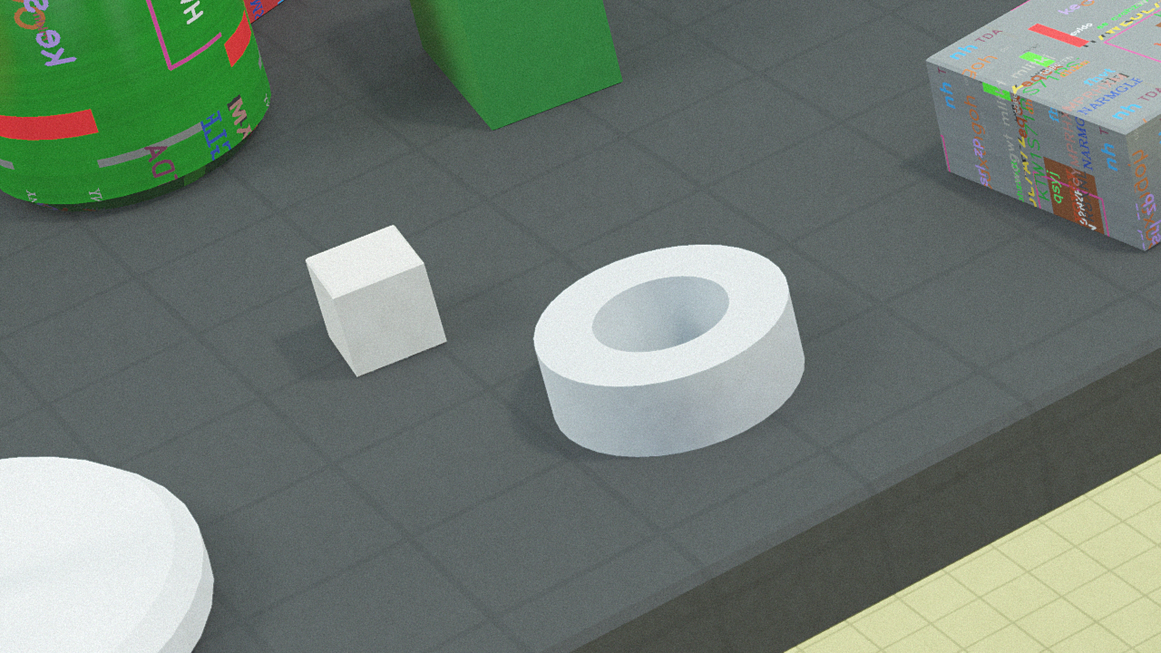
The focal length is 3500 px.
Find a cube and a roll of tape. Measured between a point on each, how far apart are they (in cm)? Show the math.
Cube: at (375, 300), depth ≈ 83.2 cm
Roll of tape: at (669, 350), depth ≈ 77.9 cm
Gap across the image ≈ 7.0 cm
Depth gap = 83.2 − 77.9 = 5.3 cm
Total distance = √(gap across the image² + depth gap²) = √(7.0² + 5.3²) = 8.8 cm
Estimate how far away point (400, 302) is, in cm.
83.4
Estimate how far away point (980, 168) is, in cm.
84.5
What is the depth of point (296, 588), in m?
0.767
